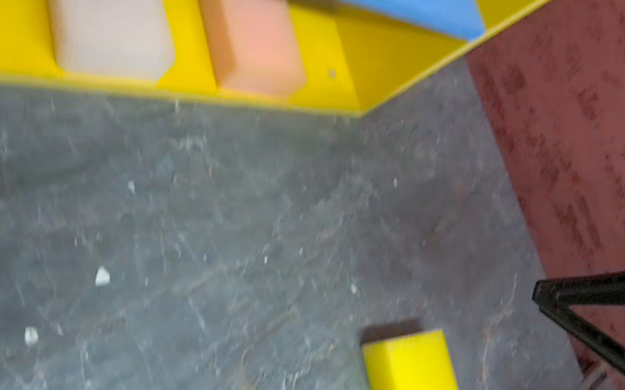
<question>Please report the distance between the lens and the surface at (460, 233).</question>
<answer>approx. 58 cm</answer>
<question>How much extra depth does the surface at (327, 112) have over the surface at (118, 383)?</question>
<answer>approx. 21 cm</answer>
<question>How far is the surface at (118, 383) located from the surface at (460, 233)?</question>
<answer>approx. 42 cm</answer>
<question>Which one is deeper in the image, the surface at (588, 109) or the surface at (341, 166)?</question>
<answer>the surface at (588, 109)</answer>
